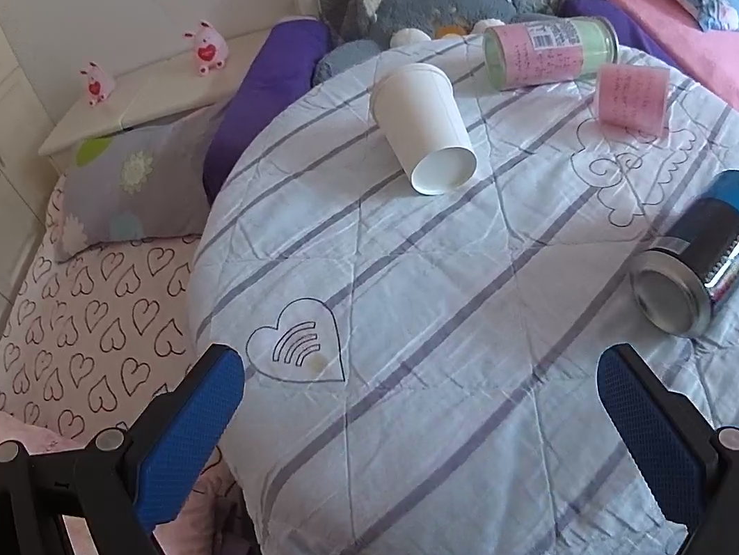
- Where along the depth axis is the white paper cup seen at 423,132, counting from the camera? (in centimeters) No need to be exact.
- 31 cm
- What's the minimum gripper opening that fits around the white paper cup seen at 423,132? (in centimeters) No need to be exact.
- 6 cm
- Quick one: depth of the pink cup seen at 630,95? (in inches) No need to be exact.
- 13 in
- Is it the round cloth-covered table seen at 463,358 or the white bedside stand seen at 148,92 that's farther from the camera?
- The white bedside stand
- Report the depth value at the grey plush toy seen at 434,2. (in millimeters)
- 883 mm
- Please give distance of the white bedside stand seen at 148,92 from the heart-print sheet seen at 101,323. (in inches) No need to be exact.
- 29 in
